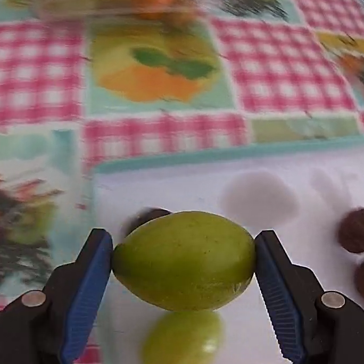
Prompt: distance camera the green mango at pixel (183,261)
Report lengths in cm. Leave out the unit.
Response: 10.3

Prompt: Estimate the camera's range to the green fruit at pixel (180,344). Report lengths in cm. Leave out the unit.
Response: 14.9

Prompt: how much deeper in the frame is the spot at (255,313) than the spot at (345,303)
Report lengths in cm. Leave out the unit.
Response: 12.0

Prompt: In the actual world, the green mango at pixel (183,261) is how far from the green fruit at pixel (180,344) (cm)? Leave out the unit.
Response: 7.2

